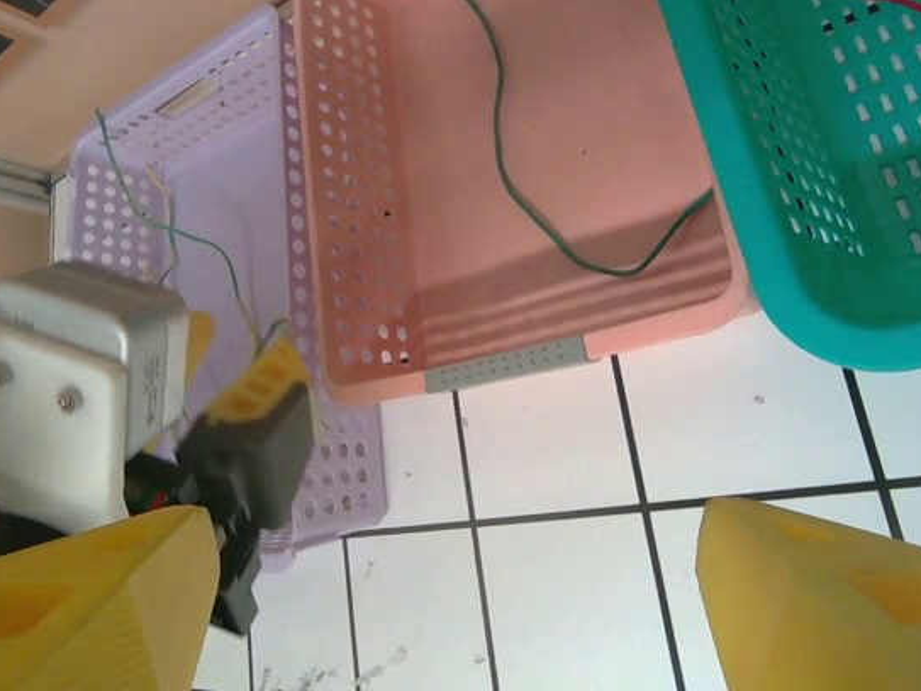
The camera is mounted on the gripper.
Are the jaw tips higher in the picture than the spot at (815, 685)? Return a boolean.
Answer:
True.
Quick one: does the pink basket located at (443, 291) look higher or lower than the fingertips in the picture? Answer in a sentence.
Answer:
In the picture, the pink basket located at (443, 291) appears higher than the fingertips.
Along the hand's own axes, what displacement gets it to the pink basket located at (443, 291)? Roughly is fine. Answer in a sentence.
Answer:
The hand-frame displacement from the fingertips to the pink basket located at (443, 291) is 1 millimetre to the left, 109 millimetres down and 296 millimetres forward.
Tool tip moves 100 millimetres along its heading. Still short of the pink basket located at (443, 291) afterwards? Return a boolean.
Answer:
true
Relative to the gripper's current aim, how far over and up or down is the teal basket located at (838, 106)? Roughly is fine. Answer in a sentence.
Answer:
The offset is 174 millimetres to the right and 14 millimetres up.
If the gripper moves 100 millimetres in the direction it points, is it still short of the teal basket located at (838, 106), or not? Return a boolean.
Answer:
true
